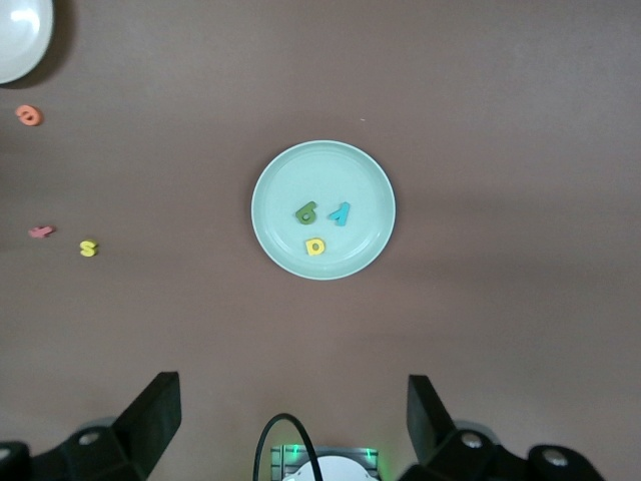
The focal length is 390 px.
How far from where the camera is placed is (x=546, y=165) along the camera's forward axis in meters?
0.54

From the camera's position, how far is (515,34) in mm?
484

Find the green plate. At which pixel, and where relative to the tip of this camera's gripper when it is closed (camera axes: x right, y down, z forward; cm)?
(290, 169), offset (-3.3, -15.9, 36.9)

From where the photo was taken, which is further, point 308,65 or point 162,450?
point 308,65

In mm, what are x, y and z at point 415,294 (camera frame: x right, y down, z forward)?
(142, 80, 599)

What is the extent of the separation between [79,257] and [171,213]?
0.17 meters

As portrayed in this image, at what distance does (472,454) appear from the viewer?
98mm

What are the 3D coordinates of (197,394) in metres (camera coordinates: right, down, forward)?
(-0.216, 0.263, 0.666)

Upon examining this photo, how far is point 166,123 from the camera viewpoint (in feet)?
1.72

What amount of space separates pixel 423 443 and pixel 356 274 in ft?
1.53

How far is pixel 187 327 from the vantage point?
0.62 meters

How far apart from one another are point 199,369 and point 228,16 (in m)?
0.53

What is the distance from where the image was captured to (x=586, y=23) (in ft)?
1.57

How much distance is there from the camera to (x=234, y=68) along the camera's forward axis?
19.74 inches

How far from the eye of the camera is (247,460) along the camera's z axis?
2.332 ft

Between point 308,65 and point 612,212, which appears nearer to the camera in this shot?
point 308,65

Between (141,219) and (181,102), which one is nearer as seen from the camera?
(181,102)

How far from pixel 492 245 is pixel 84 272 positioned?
622mm
